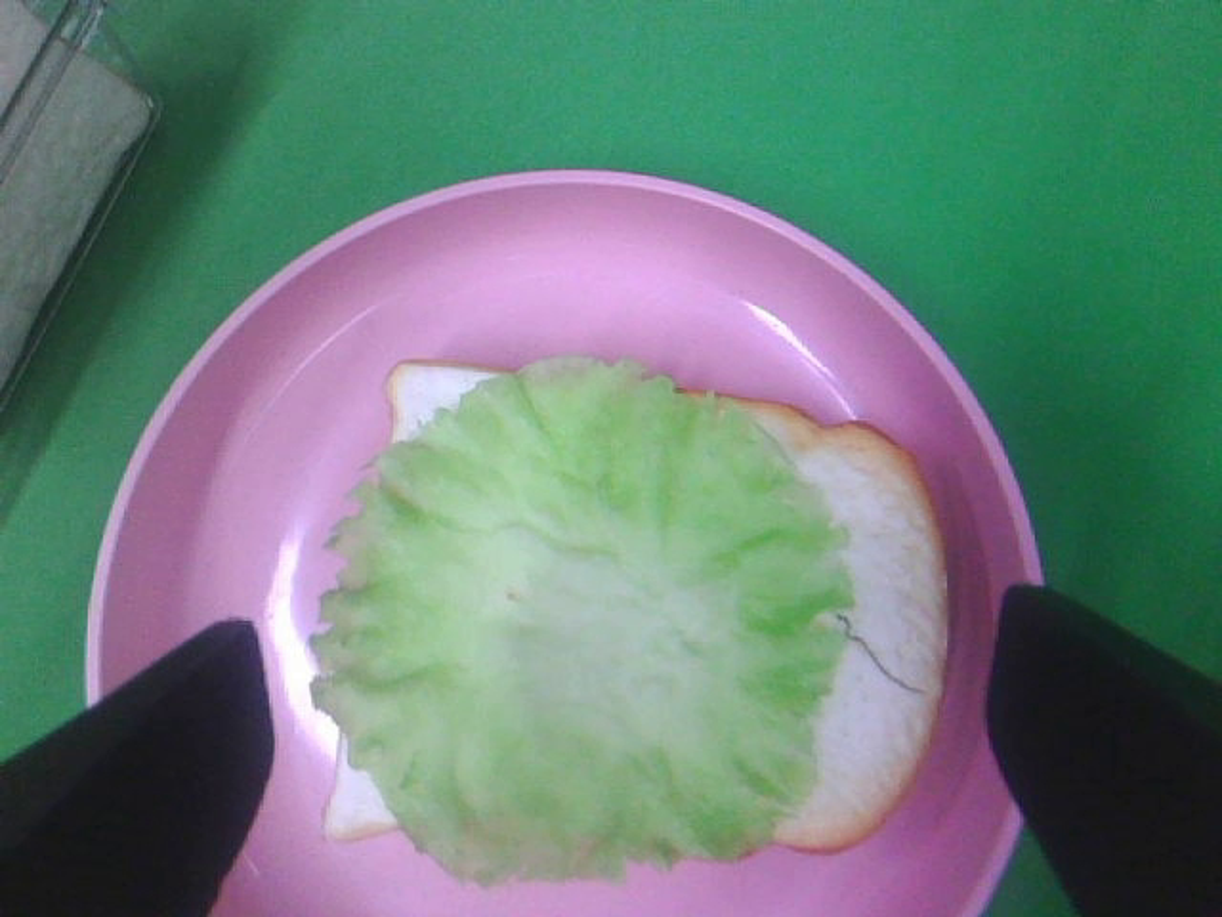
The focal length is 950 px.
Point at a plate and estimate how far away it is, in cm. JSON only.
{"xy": [506, 268], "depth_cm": 24.3}
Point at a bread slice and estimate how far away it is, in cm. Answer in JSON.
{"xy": [875, 717], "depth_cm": 20.9}
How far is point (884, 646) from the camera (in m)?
0.212
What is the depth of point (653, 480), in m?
0.216
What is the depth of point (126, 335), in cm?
25.8
